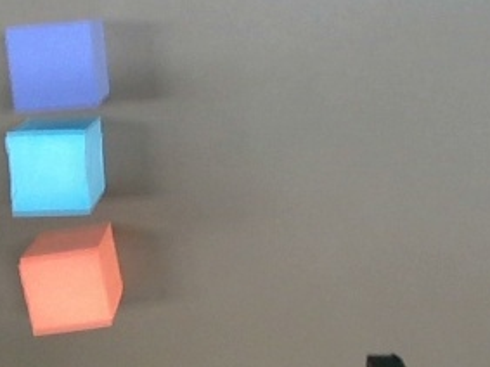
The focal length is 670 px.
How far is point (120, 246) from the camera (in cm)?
57.2
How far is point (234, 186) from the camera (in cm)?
55.8
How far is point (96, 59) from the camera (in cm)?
48.8
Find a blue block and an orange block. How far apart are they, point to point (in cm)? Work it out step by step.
Blue block: at (58, 168), depth: about 49.3 cm
Orange block: at (68, 267), depth: about 51.2 cm
Gap across the image: about 7.7 cm
Depth gap = 51.2 - 49.3 = 1.9 cm
Total distance = sqrt(gap across the image^2 + depth gap^2) = sqrt(7.7^2 + 1.9^2) = 7.9 cm
